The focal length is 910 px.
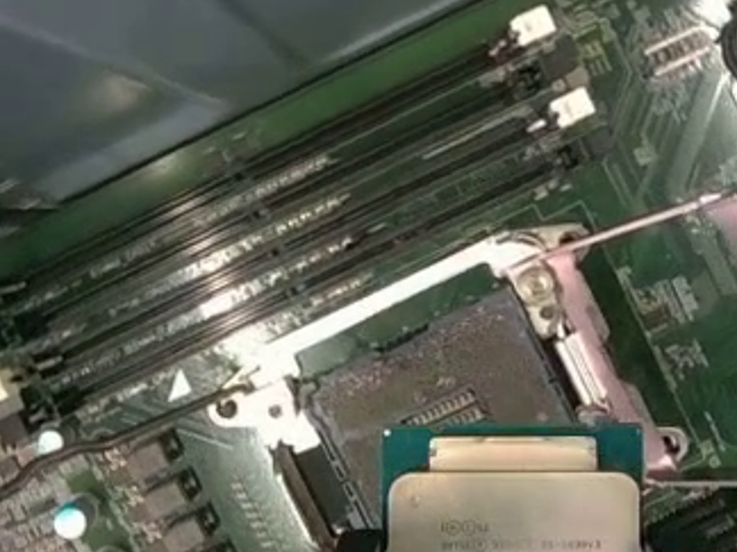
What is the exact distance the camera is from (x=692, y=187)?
215mm

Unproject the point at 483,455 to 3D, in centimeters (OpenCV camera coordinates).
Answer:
(2.0, 3.1, 15.6)

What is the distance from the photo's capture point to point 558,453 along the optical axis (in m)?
0.154

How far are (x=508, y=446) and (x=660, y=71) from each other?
109 mm

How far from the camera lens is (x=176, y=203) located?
22.6cm

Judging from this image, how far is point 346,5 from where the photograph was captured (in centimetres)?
17.8

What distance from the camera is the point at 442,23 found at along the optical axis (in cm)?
21.6

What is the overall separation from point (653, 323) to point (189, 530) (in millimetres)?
125

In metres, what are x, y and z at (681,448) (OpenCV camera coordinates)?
(0.078, 0.043, 0.220)

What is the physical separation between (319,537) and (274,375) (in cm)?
4.1

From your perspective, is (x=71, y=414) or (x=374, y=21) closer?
(x=374, y=21)

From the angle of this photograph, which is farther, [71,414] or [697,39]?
[71,414]

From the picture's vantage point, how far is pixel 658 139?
0.215 metres

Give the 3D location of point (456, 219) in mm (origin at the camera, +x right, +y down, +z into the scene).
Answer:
(22, -14, 219)

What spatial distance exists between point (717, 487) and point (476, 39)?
126mm

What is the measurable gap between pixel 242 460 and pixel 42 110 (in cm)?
10.6

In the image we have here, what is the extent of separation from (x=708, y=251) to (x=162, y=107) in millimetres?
133

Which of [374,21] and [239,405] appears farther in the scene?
[239,405]

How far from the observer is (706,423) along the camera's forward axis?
0.220 m

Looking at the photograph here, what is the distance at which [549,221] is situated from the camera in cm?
21.9

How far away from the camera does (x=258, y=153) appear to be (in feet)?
0.738
